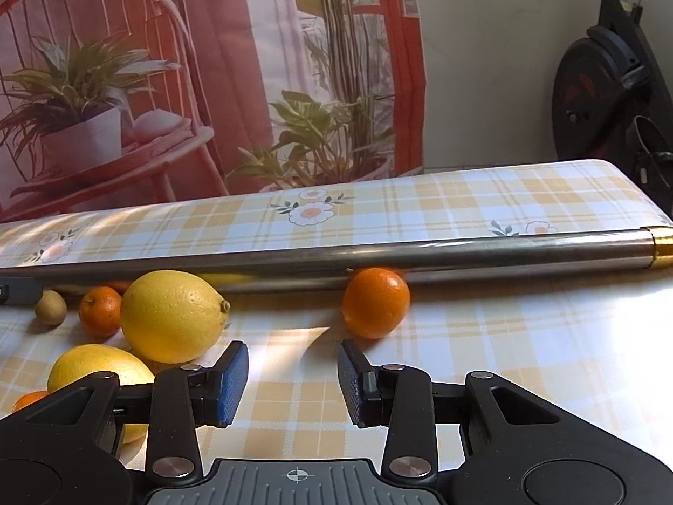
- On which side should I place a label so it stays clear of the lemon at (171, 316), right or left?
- right
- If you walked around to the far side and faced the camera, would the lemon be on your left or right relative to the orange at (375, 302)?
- right
